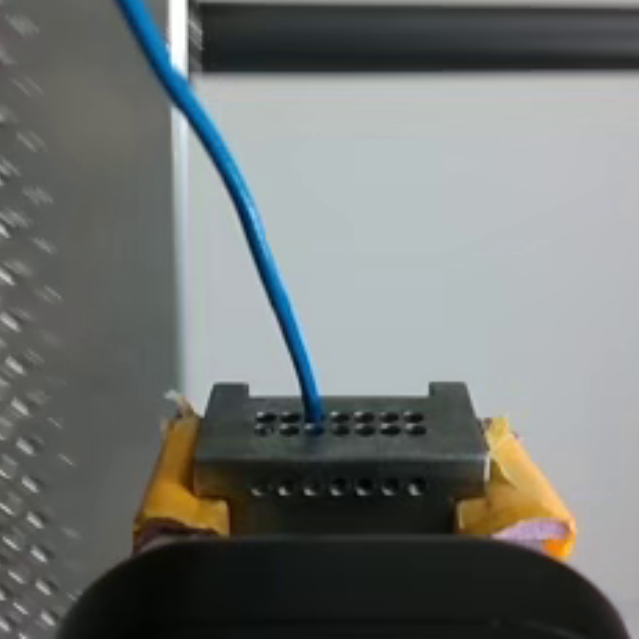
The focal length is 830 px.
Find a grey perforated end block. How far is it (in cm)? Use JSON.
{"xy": [372, 468], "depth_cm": 11.5}
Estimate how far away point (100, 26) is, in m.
0.28
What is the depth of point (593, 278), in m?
1.17
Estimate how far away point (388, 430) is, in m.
0.12
